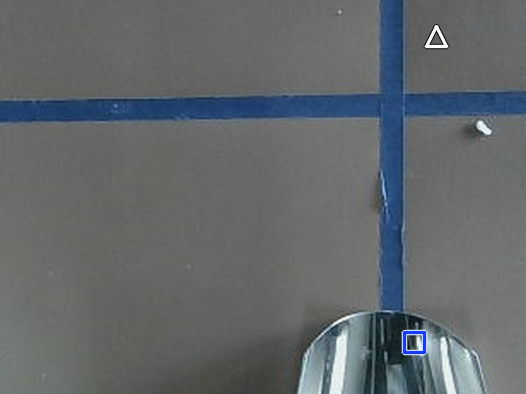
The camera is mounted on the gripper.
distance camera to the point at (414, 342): 33.1 centimeters
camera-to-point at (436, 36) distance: 34.0 centimeters
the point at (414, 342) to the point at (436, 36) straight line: 13.1 centimeters
